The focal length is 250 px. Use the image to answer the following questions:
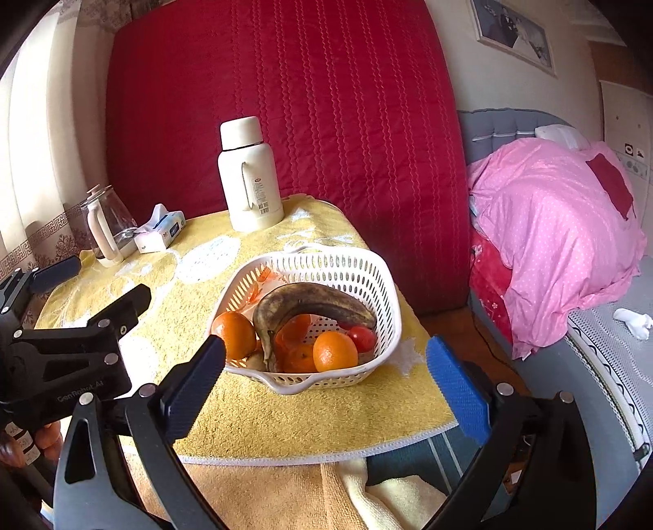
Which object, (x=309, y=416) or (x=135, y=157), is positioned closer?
(x=309, y=416)

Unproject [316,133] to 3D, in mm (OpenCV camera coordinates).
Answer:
(-29, -550, 926)

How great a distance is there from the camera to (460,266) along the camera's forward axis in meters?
1.122

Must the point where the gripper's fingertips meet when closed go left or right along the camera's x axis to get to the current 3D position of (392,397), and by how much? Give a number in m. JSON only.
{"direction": "right", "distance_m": 0.063}

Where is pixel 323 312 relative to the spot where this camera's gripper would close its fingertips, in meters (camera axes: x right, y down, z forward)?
(-0.001, 0.006, 0.106)

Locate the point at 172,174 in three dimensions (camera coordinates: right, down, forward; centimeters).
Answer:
(-67.3, -41.6, 92.1)

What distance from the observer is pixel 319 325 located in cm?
28.8

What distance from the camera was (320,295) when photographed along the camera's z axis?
23.5 centimetres

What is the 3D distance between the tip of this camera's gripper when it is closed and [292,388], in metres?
0.050

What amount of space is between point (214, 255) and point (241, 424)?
0.329 metres

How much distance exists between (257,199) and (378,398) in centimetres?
43.2

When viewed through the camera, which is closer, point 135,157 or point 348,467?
point 348,467

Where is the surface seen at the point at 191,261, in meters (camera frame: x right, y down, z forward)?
(-0.254, -0.013, 0.438)

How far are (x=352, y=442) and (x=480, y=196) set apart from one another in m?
1.282

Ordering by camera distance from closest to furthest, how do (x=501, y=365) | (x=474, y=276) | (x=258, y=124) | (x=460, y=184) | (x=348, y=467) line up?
(x=348, y=467) < (x=258, y=124) < (x=501, y=365) < (x=460, y=184) < (x=474, y=276)

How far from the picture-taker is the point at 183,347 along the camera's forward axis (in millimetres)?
269

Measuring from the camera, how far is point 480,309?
104.8 cm

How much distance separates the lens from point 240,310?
24.3 centimetres

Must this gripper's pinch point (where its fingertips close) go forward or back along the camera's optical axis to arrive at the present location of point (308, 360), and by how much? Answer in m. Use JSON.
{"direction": "forward", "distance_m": 0.079}

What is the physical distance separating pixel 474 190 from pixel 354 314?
1232mm

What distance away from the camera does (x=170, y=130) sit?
2.779 feet

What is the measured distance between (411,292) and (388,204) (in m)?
0.434

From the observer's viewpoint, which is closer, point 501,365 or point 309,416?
point 309,416

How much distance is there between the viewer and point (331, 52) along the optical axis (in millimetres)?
799

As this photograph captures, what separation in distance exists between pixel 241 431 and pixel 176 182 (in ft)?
3.581

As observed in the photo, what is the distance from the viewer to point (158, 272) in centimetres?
41.4

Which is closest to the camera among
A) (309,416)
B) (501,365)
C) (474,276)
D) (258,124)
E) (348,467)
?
(348,467)
